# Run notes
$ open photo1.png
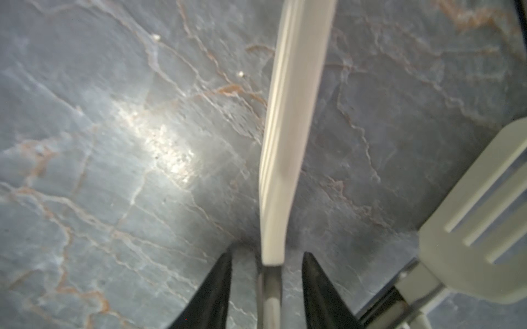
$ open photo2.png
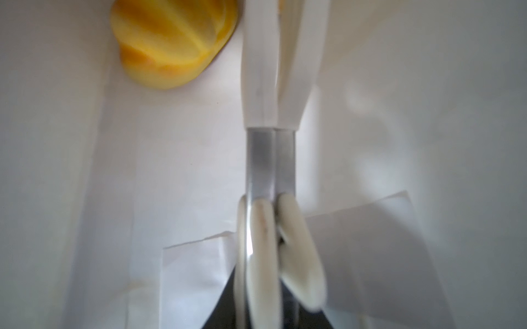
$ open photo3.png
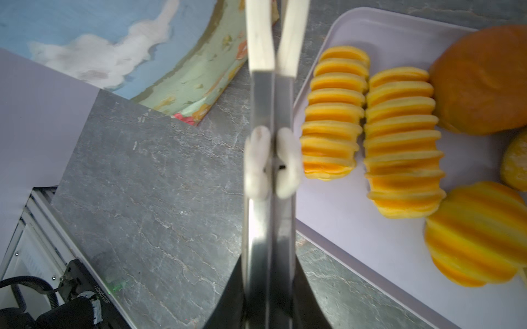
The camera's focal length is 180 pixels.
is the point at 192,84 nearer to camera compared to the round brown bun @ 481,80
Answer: nope
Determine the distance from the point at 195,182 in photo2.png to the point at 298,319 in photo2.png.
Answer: about 14.0 cm
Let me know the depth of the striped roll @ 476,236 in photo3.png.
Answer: about 15.0 cm
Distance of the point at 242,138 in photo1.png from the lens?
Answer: about 8.4 cm
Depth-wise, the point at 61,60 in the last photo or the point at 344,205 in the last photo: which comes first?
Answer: the point at 61,60 in the last photo
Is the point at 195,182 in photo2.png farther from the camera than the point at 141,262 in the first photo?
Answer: yep
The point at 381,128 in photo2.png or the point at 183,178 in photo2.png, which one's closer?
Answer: the point at 381,128 in photo2.png
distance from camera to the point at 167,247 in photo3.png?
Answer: about 30.5 cm
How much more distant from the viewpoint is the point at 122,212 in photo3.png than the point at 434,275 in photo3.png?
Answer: about 15.5 cm
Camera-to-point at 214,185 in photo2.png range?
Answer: about 16.9 cm
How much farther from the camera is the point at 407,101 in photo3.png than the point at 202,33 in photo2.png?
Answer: 2.9 cm
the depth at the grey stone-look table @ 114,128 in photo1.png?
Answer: about 7.6 cm
